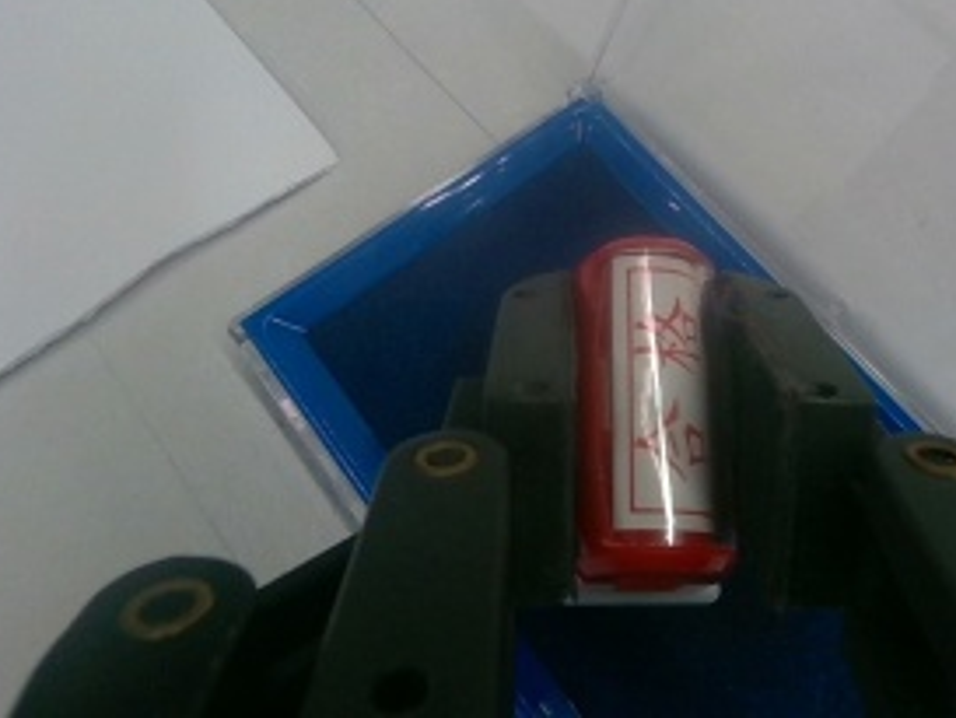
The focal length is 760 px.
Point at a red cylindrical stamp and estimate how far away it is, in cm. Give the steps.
Position in the image: (646, 499)
Opposite edges: (652, 239), (656, 589)
Apparent size = √((656 − 652)² + (589 − 239)²) = 350 px
True size ≈ 4.1 cm
Distance = focal length × true size ÷ apparent size = 760 × 4.1 ÷ 350 = 8.9 cm
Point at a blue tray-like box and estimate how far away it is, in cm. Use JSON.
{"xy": [362, 341], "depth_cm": 13.8}
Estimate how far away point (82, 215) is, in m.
0.16
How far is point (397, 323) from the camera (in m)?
0.14
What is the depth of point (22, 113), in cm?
17.2
